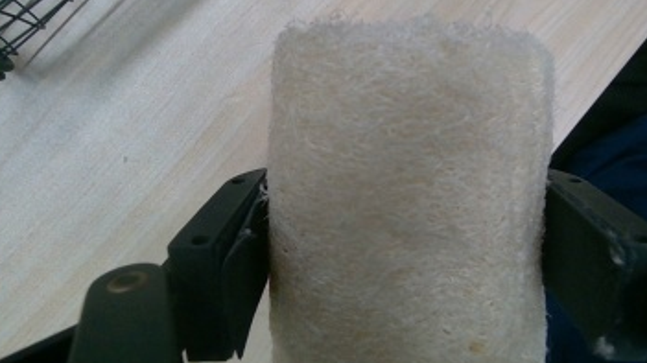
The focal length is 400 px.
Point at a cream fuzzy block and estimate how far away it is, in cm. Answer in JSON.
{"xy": [410, 148], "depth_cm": 7.1}
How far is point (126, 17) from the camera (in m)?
0.152
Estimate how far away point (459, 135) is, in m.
0.071
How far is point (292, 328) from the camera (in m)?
0.081
